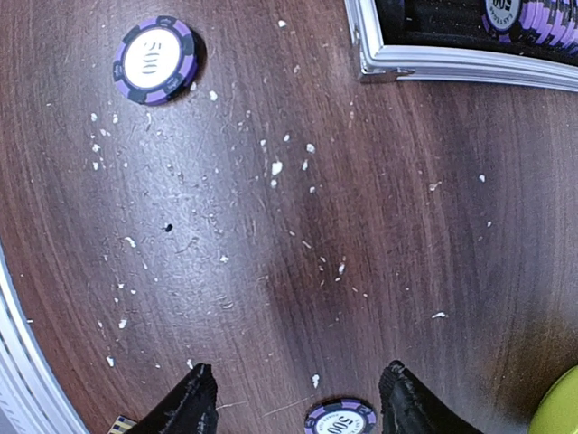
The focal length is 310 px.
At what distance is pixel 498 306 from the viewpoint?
5.08 inches

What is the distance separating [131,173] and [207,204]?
3.9cm

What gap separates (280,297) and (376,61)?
0.330 feet

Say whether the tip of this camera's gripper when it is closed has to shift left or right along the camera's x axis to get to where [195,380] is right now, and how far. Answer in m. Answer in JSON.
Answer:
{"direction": "left", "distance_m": 0.030}

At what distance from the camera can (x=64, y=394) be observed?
0.152 meters

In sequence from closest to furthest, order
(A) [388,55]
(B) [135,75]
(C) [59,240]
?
(A) [388,55] → (B) [135,75] → (C) [59,240]

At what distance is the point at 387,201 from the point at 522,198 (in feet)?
0.235

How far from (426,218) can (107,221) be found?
0.476ft

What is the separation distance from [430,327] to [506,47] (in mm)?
127

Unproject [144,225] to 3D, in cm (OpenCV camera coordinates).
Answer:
(-6.7, 0.5, 12.7)

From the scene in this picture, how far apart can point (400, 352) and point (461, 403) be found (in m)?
0.066

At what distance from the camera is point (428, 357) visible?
13.5cm

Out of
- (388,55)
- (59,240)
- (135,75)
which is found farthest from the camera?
(59,240)

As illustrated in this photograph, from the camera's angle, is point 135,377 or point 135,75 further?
point 135,377

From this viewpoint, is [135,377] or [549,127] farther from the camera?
[135,377]

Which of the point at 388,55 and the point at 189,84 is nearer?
the point at 388,55

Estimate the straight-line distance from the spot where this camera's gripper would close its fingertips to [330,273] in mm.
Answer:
49

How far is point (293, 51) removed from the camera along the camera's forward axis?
0.370 feet

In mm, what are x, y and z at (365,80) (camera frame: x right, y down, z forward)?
(28, -52, 109)

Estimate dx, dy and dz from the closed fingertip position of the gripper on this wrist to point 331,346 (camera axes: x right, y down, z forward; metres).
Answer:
(0.016, 0.007, 0.042)

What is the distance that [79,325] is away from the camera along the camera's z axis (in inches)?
5.48

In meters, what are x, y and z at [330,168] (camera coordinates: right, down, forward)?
(0.015, -0.018, 0.121)

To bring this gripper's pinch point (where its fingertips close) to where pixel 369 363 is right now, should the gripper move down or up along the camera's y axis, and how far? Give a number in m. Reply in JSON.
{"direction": "down", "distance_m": 0.018}

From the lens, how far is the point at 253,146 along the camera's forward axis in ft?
0.394

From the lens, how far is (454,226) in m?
0.123

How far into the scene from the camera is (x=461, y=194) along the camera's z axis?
12.0 cm

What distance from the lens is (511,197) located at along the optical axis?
0.392ft
